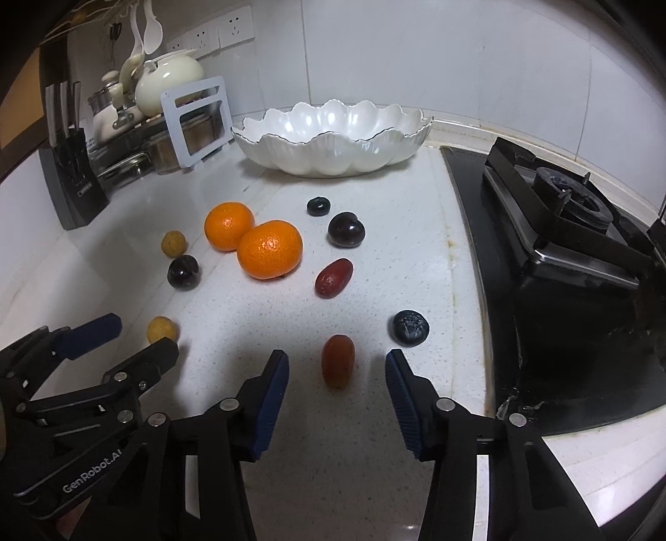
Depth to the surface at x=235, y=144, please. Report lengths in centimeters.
Approx. 48 cm.
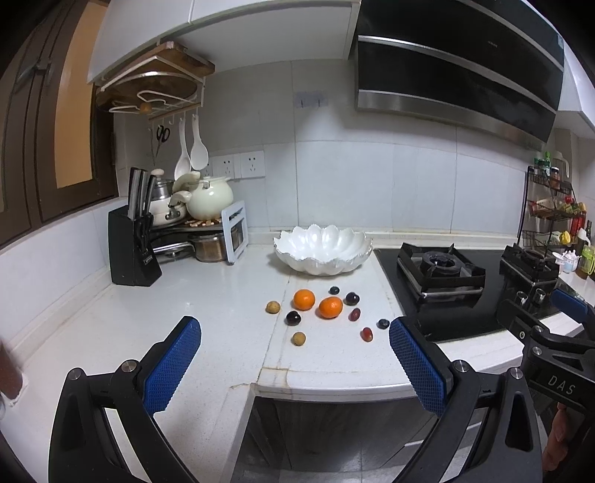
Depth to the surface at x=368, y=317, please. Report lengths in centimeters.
Approx. 43 cm.
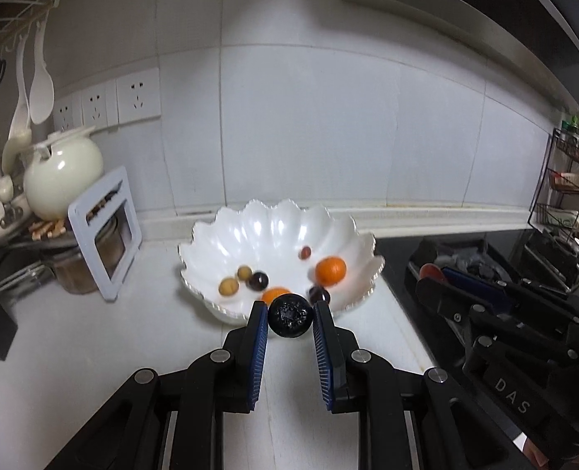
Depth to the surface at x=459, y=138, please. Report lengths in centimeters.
Approx. 47 cm.
